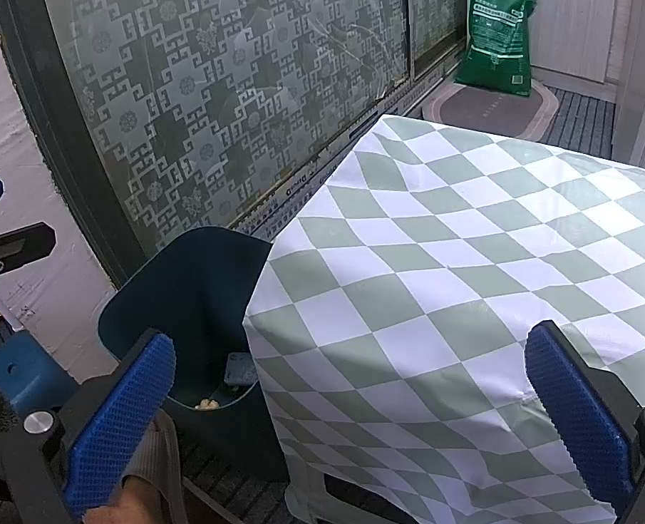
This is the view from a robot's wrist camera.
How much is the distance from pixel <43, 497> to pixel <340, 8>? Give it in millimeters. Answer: Roughly 925 millimeters
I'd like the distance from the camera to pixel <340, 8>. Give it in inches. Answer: Roughly 31.0 inches
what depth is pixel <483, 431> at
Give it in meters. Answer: Roughly 0.202 meters
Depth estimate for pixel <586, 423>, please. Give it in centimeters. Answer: Roughly 7.6 centimeters
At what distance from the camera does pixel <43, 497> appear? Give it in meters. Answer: Roughly 0.054 meters
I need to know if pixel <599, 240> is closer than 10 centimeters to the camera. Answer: Nope
